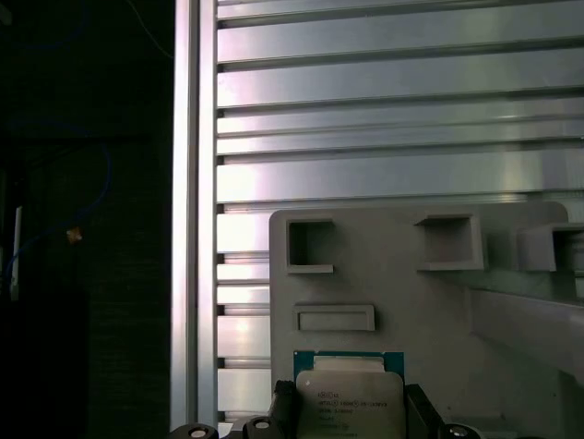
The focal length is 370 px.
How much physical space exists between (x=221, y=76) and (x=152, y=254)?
1054 mm

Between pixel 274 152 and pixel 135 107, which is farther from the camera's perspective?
pixel 135 107

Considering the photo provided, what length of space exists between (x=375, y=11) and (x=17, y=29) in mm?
1611

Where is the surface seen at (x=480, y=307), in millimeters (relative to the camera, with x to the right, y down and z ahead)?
(134, 62, 257)

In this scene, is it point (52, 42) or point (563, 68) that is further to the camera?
point (52, 42)

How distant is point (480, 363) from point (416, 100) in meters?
0.21

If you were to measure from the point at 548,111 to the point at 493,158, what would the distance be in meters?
0.06

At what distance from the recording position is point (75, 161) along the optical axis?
1.28 meters

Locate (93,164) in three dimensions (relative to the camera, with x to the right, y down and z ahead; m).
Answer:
(-0.696, -0.194, 1.276)

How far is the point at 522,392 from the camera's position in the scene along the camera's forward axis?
0.26m

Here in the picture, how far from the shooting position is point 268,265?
0.29 meters

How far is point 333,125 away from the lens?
0.950 ft

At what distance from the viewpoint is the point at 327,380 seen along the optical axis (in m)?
0.14

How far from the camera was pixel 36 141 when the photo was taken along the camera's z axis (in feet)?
4.26

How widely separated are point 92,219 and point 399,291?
1.25 m

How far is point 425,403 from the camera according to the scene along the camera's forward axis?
0.416 feet

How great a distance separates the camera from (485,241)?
0.891ft

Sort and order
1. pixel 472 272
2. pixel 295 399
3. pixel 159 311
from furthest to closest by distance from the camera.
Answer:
pixel 159 311
pixel 472 272
pixel 295 399

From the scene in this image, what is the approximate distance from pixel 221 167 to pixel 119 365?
1.17 meters

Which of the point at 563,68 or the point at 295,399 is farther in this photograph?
the point at 563,68

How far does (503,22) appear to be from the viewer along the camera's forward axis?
29.2cm

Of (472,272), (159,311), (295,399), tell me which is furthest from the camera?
(159,311)

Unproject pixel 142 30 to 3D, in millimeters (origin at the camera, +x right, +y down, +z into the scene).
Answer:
(-544, -685, 1327)
